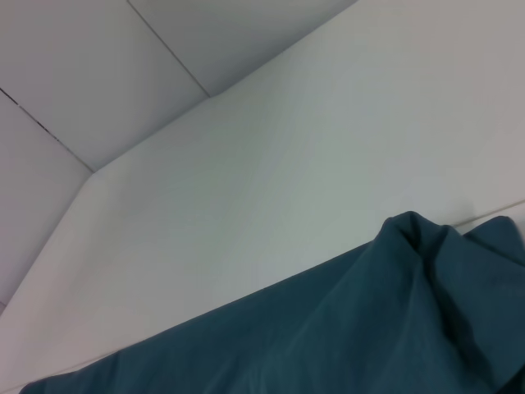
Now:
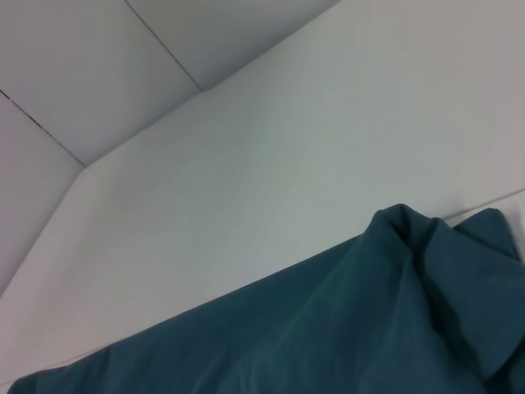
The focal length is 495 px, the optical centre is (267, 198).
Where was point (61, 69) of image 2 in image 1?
[69, 75]
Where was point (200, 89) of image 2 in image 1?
[208, 96]
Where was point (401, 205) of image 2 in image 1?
[411, 213]
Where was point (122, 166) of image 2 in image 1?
[130, 171]
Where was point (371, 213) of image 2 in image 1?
[380, 220]
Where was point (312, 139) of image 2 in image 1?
[320, 145]
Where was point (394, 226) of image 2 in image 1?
[404, 233]
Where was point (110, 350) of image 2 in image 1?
[119, 355]
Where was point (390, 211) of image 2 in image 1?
[400, 218]
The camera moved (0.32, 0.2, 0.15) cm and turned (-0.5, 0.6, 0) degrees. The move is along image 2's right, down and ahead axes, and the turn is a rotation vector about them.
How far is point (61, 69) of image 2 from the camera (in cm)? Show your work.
Match in image 1: (69, 75)
Lens distortion: small
Without the rotation = (69, 75) rotated by (0.5, -0.6, 0) degrees = (63, 70)
Disparity in x = 63 − 61 = 2 px, too small to triangulate
Estimated depth ≈ 103.9 cm
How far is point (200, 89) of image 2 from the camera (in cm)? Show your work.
Match in image 1: (208, 96)
Lens distortion: small
Without the rotation = (208, 96) rotated by (0.5, -0.6, 0) degrees = (203, 91)
Disparity in x = 203 − 200 = 3 px, too small to triangulate
Estimated depth ≈ 101.3 cm
